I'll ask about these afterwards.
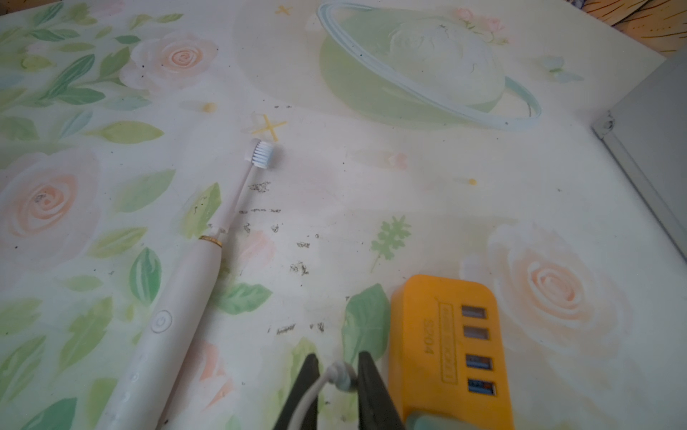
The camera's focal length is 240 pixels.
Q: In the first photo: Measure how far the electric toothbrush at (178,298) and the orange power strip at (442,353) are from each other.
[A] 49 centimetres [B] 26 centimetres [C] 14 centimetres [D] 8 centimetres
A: C
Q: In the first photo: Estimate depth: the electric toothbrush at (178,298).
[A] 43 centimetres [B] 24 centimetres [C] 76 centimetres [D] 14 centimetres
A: D
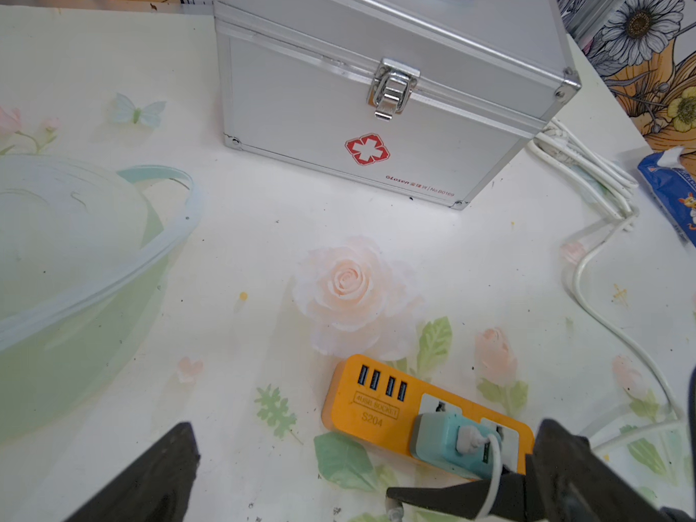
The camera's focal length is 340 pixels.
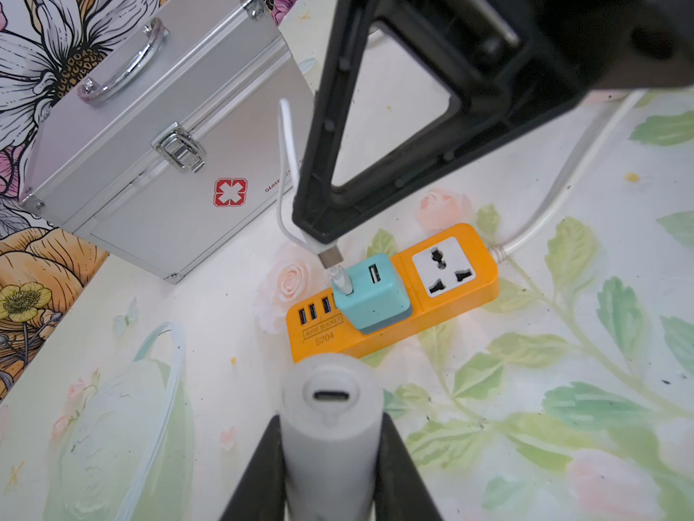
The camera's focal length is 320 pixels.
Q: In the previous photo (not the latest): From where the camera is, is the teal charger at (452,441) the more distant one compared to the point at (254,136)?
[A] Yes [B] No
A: B
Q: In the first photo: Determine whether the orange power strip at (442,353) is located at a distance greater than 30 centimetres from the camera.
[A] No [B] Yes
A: A
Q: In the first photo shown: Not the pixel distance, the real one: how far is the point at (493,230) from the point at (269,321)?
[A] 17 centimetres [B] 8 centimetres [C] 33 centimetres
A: A
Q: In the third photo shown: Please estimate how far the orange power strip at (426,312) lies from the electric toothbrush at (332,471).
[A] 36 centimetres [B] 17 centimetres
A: B
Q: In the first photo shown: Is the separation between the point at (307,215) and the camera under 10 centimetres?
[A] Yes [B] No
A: B
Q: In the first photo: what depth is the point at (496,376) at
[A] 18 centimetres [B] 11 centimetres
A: B
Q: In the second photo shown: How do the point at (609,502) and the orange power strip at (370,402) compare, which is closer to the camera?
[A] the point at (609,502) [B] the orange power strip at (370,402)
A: A
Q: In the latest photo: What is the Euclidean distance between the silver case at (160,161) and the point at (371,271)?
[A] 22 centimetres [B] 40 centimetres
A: A
